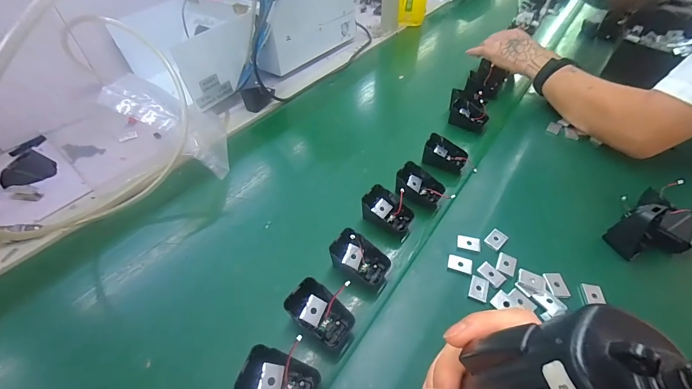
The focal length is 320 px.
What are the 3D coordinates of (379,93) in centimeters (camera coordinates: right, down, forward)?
(10.7, -32.5, 102.0)

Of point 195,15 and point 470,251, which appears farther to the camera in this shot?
point 195,15

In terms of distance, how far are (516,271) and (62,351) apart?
24.07 inches

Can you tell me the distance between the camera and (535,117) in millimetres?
609

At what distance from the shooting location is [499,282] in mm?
365

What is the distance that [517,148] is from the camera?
0.552m

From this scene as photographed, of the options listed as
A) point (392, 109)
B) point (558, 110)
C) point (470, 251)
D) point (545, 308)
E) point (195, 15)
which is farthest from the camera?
point (392, 109)

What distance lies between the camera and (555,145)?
55.8 cm

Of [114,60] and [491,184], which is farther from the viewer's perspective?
[114,60]

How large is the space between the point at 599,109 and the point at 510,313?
51.7cm

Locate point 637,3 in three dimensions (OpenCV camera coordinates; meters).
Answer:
(0.742, -0.487, 0.807)

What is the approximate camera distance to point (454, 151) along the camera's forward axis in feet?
1.705

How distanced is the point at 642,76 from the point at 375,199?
64.6 centimetres

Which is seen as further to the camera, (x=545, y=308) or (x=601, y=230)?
(x=601, y=230)

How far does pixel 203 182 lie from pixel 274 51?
32.8 cm

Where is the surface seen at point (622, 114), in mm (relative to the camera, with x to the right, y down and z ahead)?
(425, -123, 487)

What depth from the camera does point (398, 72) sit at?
103.9 centimetres

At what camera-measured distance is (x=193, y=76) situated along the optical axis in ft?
1.835

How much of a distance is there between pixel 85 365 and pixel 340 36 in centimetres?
84.5

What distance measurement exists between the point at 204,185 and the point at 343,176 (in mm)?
242

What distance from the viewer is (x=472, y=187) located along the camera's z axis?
48.7 centimetres

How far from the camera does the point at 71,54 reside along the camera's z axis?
1.873ft

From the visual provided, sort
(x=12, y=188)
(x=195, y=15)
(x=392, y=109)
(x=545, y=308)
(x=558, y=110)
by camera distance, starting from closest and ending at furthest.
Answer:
(x=545, y=308)
(x=12, y=188)
(x=558, y=110)
(x=195, y=15)
(x=392, y=109)
